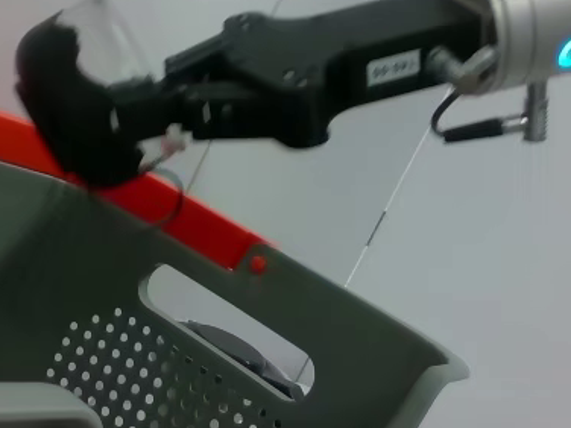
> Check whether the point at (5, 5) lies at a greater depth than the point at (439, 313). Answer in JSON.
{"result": false}
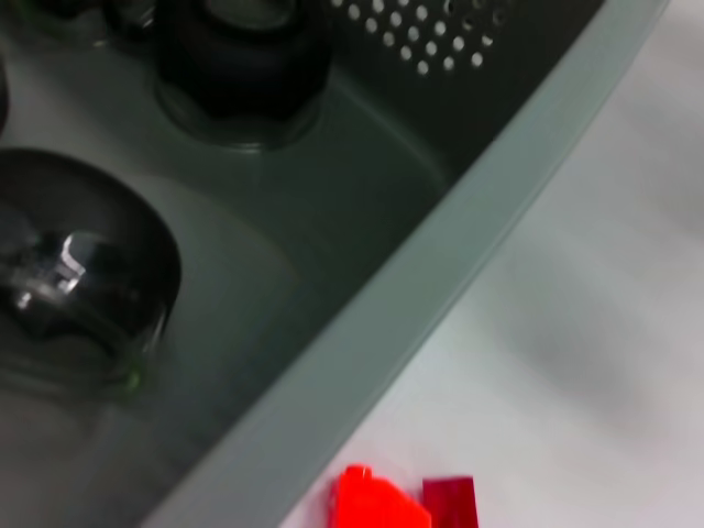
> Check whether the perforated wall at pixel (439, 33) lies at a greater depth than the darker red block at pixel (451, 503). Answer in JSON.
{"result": true}
